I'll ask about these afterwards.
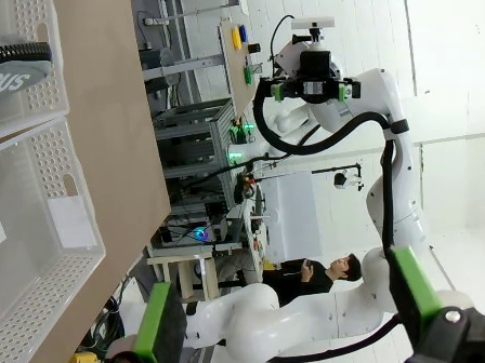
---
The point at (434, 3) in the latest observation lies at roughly 3.4 m from the camera.
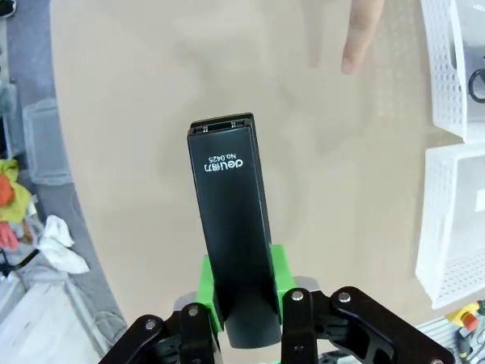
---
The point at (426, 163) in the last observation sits 0.3 m from the camera.
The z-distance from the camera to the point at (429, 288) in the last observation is 0.3 m.
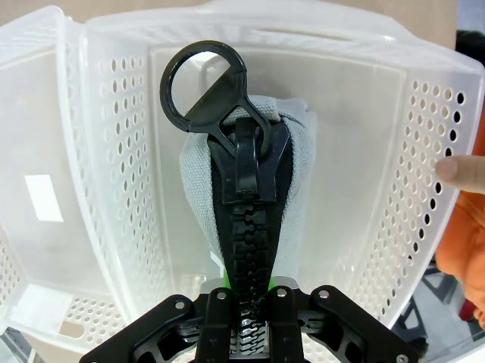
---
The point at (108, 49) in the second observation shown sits 0.3 m from the camera.
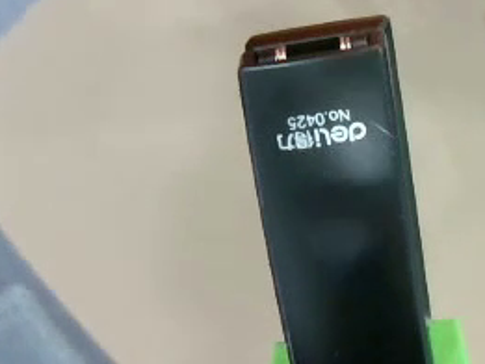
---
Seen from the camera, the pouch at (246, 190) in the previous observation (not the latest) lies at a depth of 0.1 m.
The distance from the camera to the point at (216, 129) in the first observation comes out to 2.5 m.
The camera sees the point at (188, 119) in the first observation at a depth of 2.6 m.
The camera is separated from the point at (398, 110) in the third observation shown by 0.2 m.
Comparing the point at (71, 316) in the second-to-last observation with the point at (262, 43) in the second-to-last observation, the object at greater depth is the point at (71, 316) in the second-to-last observation.
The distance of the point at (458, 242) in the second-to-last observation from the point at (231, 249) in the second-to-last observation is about 0.3 m.
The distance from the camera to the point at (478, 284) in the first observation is 3.2 m.
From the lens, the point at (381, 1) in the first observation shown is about 3.5 m away.
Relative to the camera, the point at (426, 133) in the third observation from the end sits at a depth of 0.3 m.
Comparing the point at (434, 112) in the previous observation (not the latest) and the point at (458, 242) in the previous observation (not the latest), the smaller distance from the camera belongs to the point at (434, 112) in the previous observation (not the latest).
